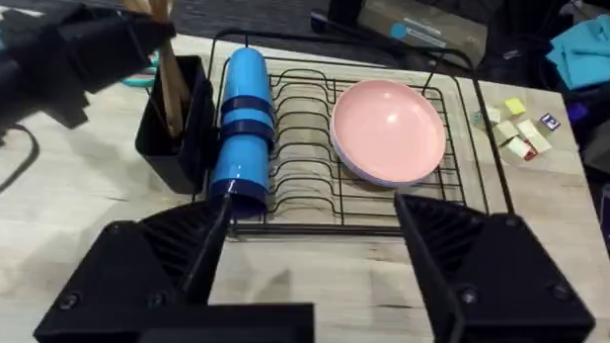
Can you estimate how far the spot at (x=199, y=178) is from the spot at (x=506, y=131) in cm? 49.9cm
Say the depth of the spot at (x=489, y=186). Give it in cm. 58.5cm
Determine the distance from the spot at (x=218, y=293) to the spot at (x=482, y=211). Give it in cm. 41.2cm
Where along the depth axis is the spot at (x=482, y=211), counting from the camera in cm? 56.5cm
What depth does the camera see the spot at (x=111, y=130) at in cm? 54.6cm
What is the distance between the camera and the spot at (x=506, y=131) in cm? 60.3cm
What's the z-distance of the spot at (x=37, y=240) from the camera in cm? 46.6cm
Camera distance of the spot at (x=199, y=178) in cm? 47.6cm
